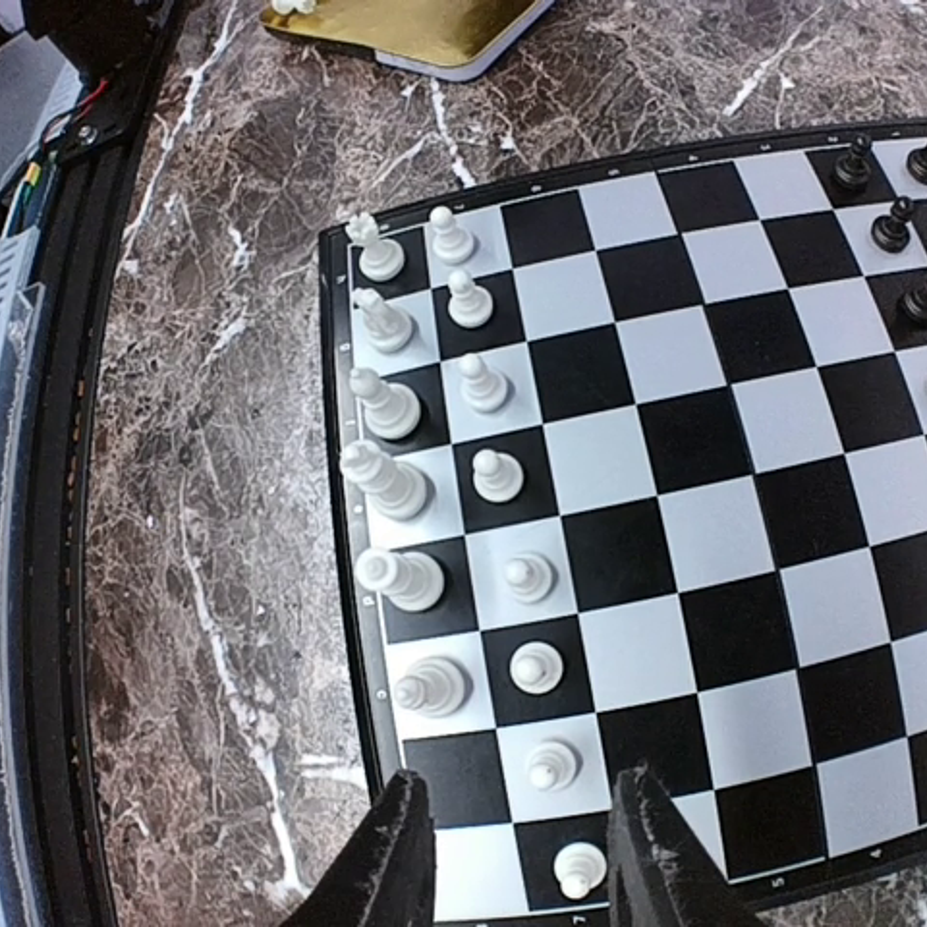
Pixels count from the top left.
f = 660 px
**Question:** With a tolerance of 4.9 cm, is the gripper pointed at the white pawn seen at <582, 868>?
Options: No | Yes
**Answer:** No

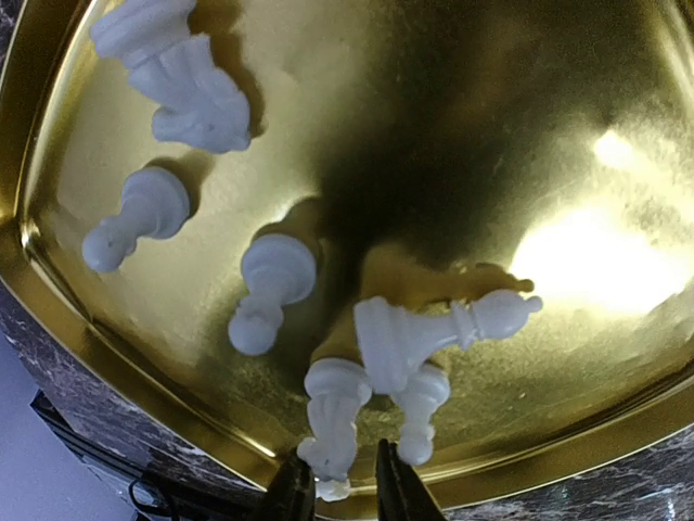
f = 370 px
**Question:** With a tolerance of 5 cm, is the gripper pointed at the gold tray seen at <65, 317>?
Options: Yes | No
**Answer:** No

